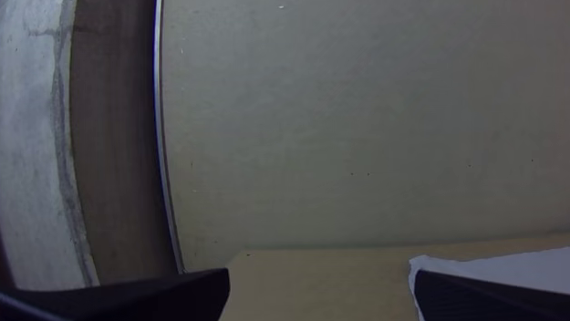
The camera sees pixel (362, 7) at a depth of 52.6 centimeters.
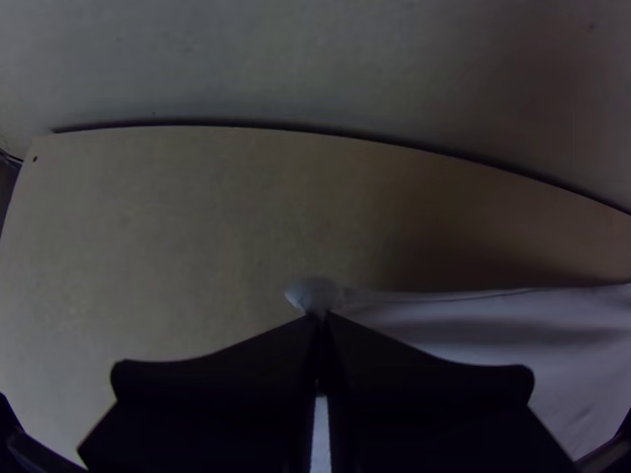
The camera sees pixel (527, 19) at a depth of 9.7 centimeters.
